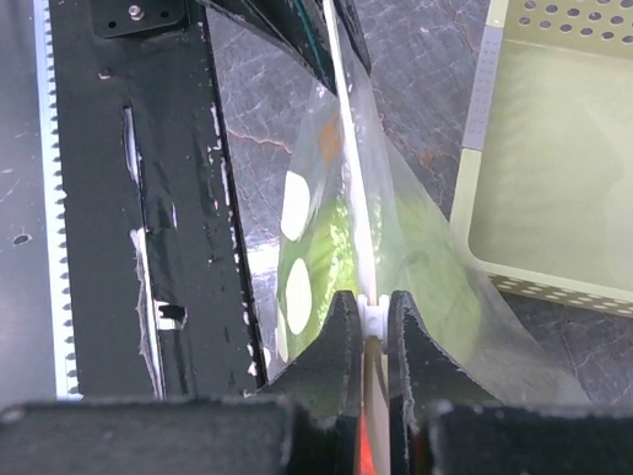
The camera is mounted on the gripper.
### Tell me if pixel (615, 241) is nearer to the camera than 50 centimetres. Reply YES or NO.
YES.

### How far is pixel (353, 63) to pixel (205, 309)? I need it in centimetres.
Straight line: 23.2 centimetres.

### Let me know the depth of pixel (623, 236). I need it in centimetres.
Roughly 33.3 centimetres.

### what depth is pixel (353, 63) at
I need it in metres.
About 0.170 metres.

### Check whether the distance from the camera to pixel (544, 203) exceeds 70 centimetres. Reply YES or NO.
NO.

